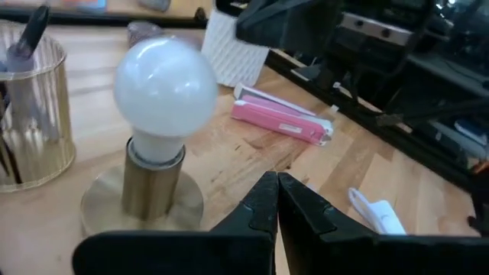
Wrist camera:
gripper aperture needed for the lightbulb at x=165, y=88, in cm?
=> The lightbulb at x=165, y=88: about 5.5 cm.
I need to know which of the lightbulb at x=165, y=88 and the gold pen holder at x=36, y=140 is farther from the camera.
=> That would be the gold pen holder.
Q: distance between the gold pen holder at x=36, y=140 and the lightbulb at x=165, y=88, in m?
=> About 0.133 m apart.
